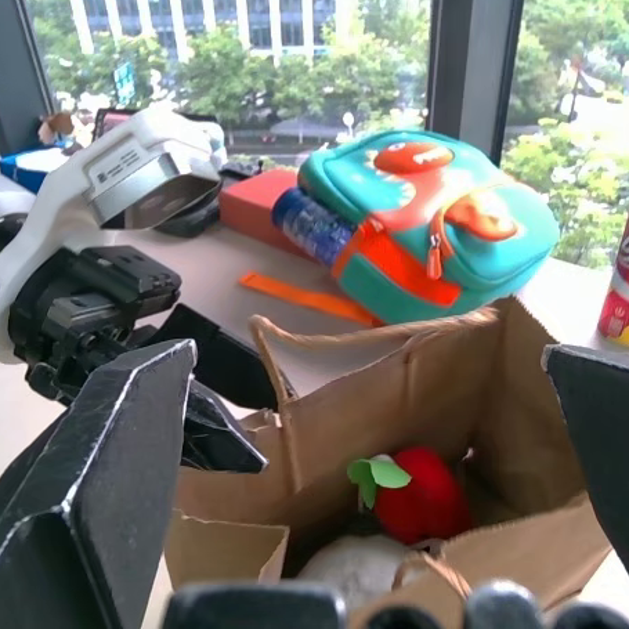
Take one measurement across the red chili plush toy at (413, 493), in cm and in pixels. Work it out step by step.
Physical span ≈ 4.6 cm
Endpoints: (376, 515), (450, 472)
Apparent span = √((450 − 376)² + (515 − 472)²) = 86 px
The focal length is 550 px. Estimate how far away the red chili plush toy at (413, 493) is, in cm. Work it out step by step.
Distance from the camera = focal length × physical span / apparent span = 550 × 4.6 / 86 = 29.4 cm
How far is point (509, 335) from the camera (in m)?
0.293
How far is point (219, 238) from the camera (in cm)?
70.7
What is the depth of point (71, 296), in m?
0.207
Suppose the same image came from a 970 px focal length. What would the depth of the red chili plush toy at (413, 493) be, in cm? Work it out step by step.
Distance from the camera = focal length × physical span / apparent span = 970 × 4.6 / 86 = 51.9 cm
